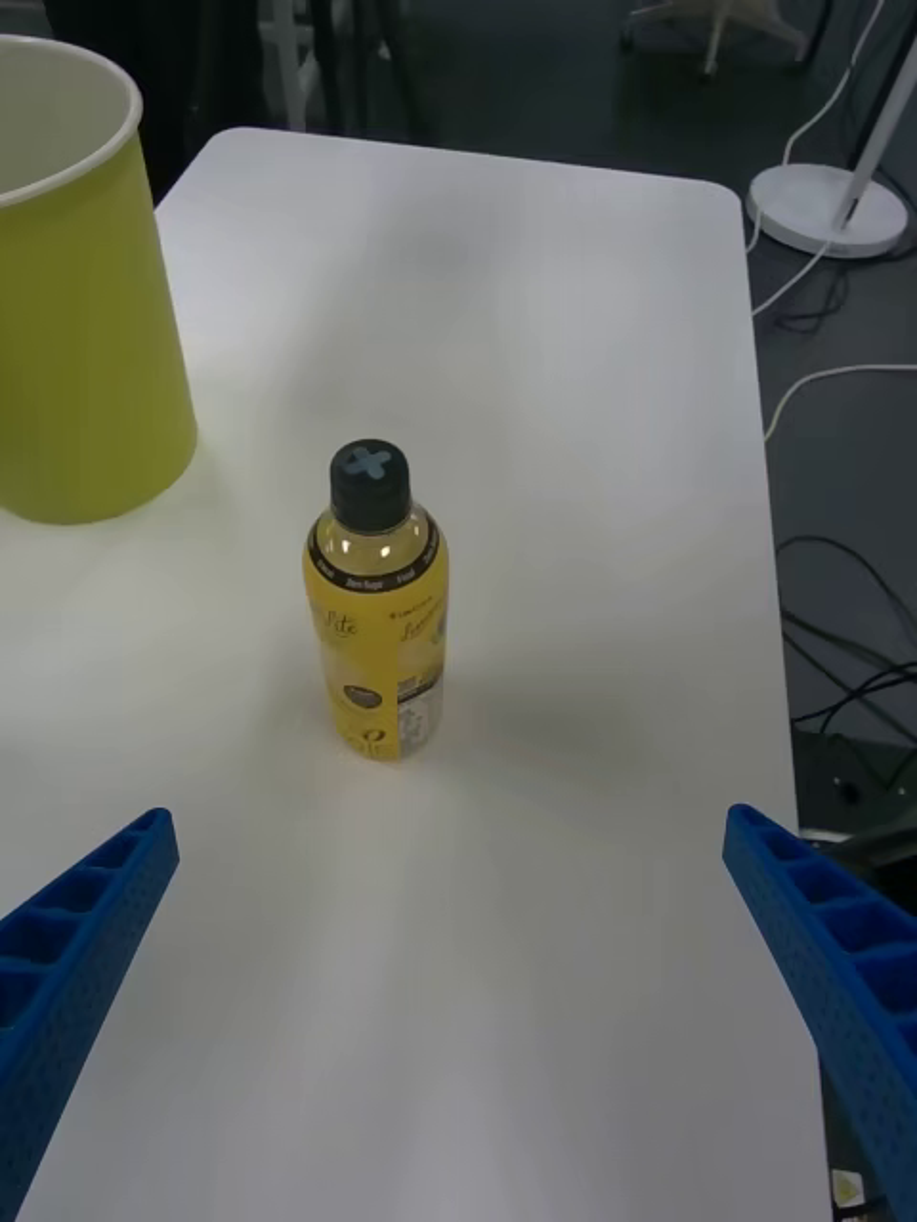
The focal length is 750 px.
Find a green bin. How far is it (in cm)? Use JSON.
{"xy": [79, 287], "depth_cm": 39.6}
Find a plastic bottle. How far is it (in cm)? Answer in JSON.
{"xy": [379, 604], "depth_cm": 30.6}
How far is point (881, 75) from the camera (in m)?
2.898
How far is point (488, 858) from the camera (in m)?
0.403
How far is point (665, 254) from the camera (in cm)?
75.4
